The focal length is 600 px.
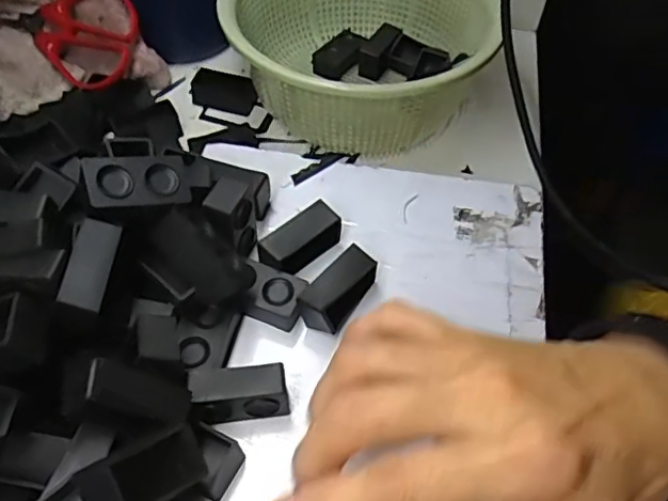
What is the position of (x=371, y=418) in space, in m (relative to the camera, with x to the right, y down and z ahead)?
(0.012, 0.051, 0.181)

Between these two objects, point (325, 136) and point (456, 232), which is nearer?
point (456, 232)

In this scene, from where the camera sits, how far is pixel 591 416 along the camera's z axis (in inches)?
6.94

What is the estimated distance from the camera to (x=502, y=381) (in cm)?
18.2

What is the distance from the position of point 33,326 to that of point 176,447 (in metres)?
0.07

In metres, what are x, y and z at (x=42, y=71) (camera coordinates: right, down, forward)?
(-0.198, -0.121, 0.426)

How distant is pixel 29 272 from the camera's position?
225 millimetres

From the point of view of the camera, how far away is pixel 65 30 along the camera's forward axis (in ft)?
1.38

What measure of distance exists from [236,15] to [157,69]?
0.288ft

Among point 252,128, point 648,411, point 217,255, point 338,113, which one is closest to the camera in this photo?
point 648,411

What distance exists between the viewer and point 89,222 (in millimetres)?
249

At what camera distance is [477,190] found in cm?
34.6

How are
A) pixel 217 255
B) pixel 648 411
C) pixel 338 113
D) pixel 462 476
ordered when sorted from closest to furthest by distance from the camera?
pixel 462 476
pixel 648 411
pixel 217 255
pixel 338 113

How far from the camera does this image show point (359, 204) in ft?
1.10

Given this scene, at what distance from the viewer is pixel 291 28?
18.13 inches

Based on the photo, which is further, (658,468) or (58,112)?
(58,112)

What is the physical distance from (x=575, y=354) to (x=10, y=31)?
0.43 m

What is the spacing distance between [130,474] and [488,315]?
180 mm

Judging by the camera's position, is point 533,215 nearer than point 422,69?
Yes

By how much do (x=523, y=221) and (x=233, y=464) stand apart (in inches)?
7.85

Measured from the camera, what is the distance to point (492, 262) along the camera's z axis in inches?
12.44

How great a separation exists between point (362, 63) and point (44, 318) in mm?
305

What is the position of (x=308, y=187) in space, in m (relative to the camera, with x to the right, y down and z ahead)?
(-0.014, -0.035, 0.348)
